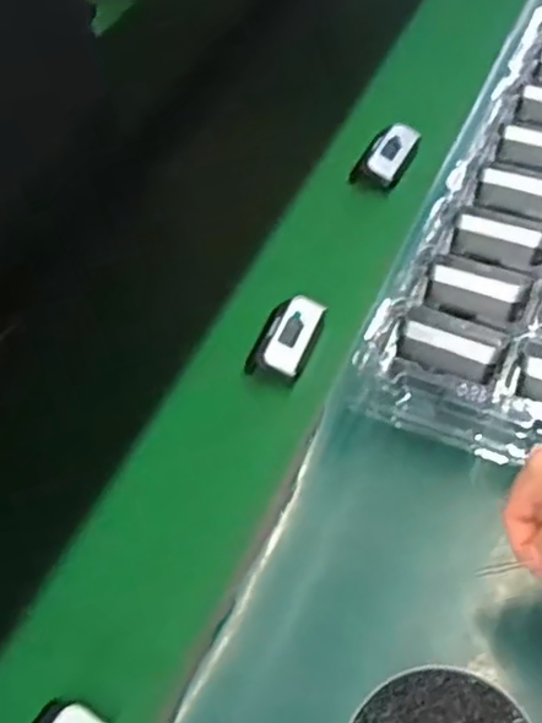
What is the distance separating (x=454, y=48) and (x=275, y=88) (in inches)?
17.26

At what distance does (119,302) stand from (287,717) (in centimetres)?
52.6

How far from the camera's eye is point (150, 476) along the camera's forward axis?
579mm

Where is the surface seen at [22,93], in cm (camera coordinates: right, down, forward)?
(-23.5, -25.6, 80.1)

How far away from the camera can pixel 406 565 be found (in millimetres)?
515

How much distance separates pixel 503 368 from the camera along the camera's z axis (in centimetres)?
51.5

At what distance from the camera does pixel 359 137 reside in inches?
32.26

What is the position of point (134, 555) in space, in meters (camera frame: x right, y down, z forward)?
(-0.094, 0.139, 0.557)

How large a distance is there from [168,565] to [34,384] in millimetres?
314

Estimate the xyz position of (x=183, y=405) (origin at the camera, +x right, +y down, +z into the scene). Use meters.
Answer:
(-0.066, 0.036, 0.620)

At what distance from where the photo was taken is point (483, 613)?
0.49 meters

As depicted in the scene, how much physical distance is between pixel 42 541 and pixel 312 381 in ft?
1.06

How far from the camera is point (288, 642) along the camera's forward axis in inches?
18.85

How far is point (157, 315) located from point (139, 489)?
0.37 metres

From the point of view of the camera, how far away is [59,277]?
834 millimetres

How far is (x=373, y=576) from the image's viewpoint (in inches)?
20.13

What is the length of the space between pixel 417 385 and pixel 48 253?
45.8 centimetres

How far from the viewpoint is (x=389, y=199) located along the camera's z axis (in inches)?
29.85
